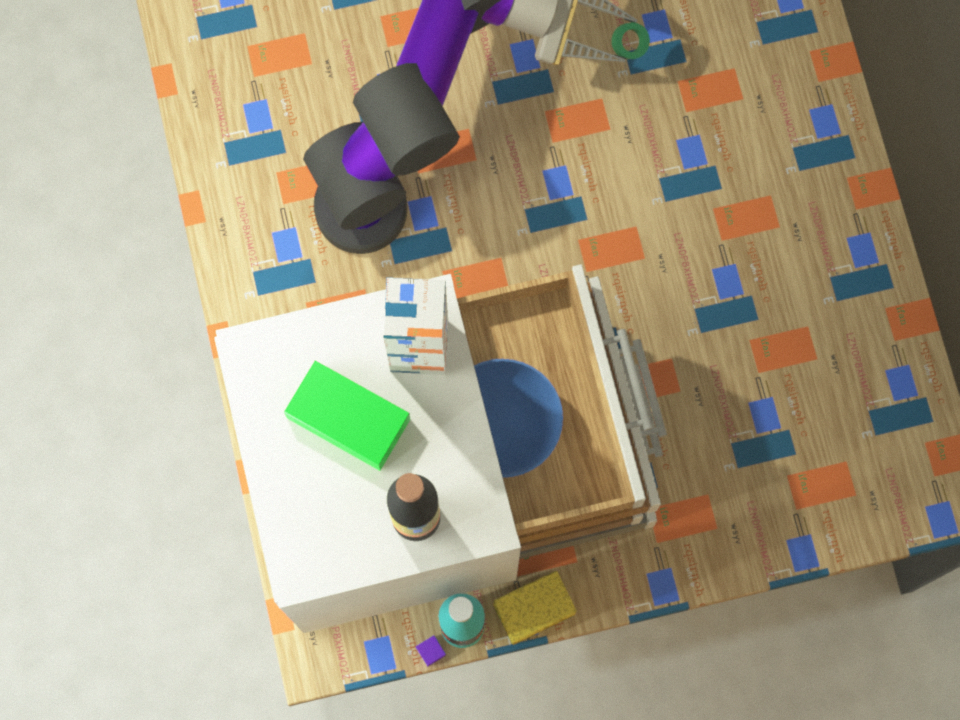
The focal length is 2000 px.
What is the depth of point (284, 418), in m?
2.473
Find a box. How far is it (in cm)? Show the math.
Pixel: (416, 325)
Opposite edges: (383, 324), (447, 327)
Span in pixels = sqrt((447 - 383)**2 + (327 - 324)**2) = 64 px
Physical span ~ 7.3 cm
Distance = focal length * physical span / span in pixels = 2000 * 7.3 / 64 = 228.1 cm
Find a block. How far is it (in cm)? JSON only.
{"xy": [430, 651], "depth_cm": 272.5}
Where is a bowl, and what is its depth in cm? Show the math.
Pixel: (519, 413)
Opposite edges: (510, 359), (537, 465)
Span in pixels = sqrt((537 - 510)**2 + (465 - 359)**2) = 109 px
Physical span ~ 13.7 cm
Distance = focal length * physical span / span in pixels = 2000 * 13.7 / 109 = 251.4 cm
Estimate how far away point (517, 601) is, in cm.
272.1
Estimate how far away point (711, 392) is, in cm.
282.7
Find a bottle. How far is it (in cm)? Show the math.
Pixel: (413, 507)
Opposite edges: (389, 511), (438, 503)
Span in pixels = sqrt((438 - 389)**2 + (511 - 503)**2) = 50 px
Physical span ~ 5.7 cm
Distance = focal length * physical span / span in pixels = 2000 * 5.7 / 50 = 228.0 cm
